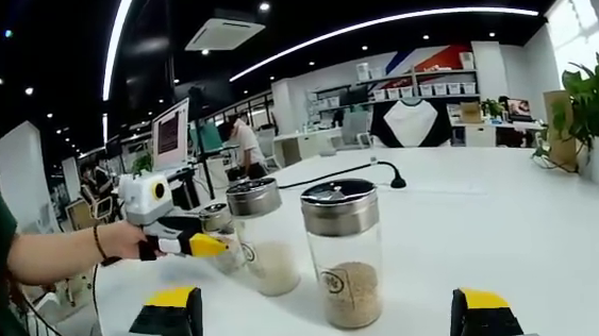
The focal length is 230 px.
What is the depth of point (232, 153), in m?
2.30
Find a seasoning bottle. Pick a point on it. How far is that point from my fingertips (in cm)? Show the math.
Where the fingertips would meet: pixel (345, 283), depth ~ 12.8 cm
Seasoning bottle: pixel (339, 207), depth ~ 13.7 cm
Ahead = object depth - fingertip depth = 13.7 - 12.8 = 0.9 cm
Right of the fingertips ~ -0.3 cm
Down from the fingertips ~ -4.5 cm
Distance = sqrt(ahead**2 + right**2 + down**2) = sqrt(0.9**2 + (-0.3)**2 + (-4.5)**2) = 4.6 cm
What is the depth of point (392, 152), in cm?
95.9
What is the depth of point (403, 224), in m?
0.33
